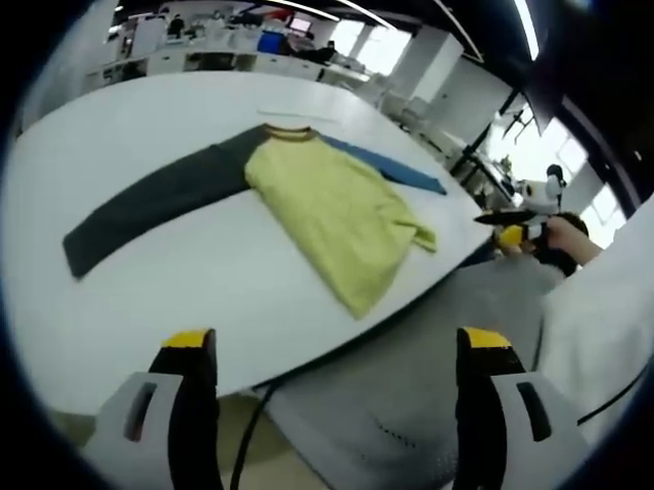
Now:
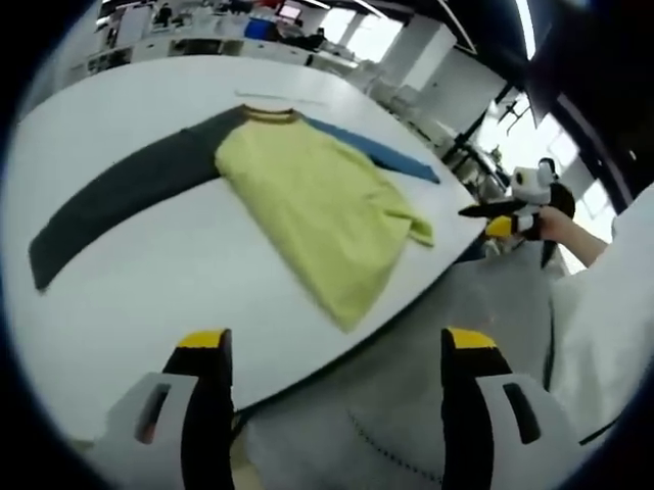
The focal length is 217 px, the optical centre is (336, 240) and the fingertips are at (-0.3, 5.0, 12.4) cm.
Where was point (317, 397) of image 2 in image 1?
[331, 377]
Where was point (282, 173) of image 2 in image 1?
[303, 186]
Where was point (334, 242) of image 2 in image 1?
[349, 247]
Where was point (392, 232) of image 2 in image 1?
[397, 238]
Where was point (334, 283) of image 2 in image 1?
[349, 281]
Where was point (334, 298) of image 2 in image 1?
[348, 293]
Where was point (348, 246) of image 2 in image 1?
[361, 250]
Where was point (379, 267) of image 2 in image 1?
[385, 268]
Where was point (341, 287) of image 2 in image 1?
[354, 284]
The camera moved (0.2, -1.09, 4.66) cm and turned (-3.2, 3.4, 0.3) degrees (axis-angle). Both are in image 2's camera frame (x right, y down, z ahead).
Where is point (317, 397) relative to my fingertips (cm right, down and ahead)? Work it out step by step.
Match in image 1: (331, 377)
Lens distortion: too large to triangulate
Estimated depth ≈ 15.8 cm
Right of the camera ≈ -1.7 cm
Down from the camera ≈ 14.2 cm
Offset = (right, down, depth) − fingertips = (-1.7, 14.2, 15.8) − (-0.3, 5.0, 12.4) = (-1.4, 9.2, 3.4) cm
Between the fingers? no
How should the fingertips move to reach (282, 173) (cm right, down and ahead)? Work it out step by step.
Match in image 1: (303, 186)
Lens distortion: small
With the camera's turn undone = (303, 186) rotated by (3.2, -3.4, -0.3) degrees = (289, 172)
Parallax in x = 289 − 282 = 7 px, too small to triangulate
Estimated depth ≈ 28.9 cm
Right of the camera ≈ -7.5 cm
Down from the camera ≈ -9.5 cm
Offset = (right, down, depth) − fingertips = (-7.5, -9.5, 28.9) − (-0.3, 5.0, 12.4) = (-7.2, -14.5, 16.5) cm
Between the fingers? no
